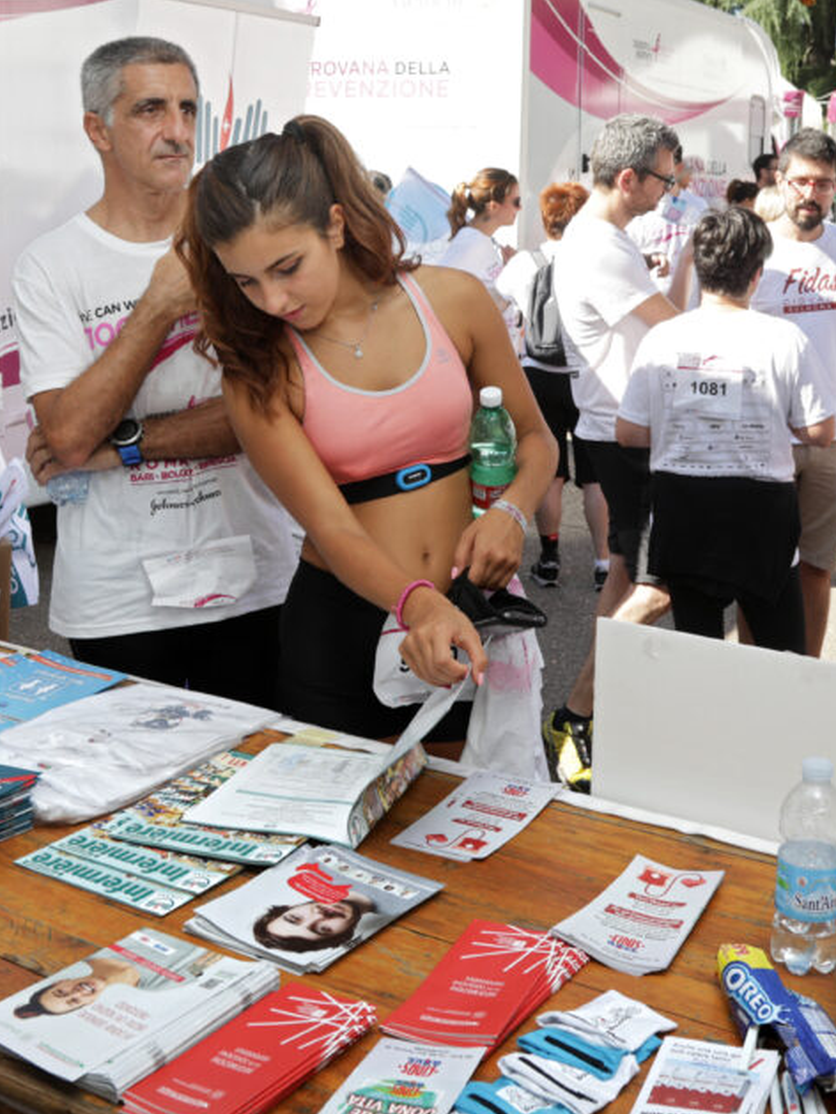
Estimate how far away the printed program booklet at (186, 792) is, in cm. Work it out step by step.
Edge pixels: (112, 835), (249, 756)
Actual size ≈ 23.8 cm
Size in the image = √((249 − 112)² + (835 − 756)²) = 158 px
Focal length ≈ 1360 px
Depth = focal length × actual size ÷ size in the image = 1360 × 23.8 ÷ 158 = 204.9 cm
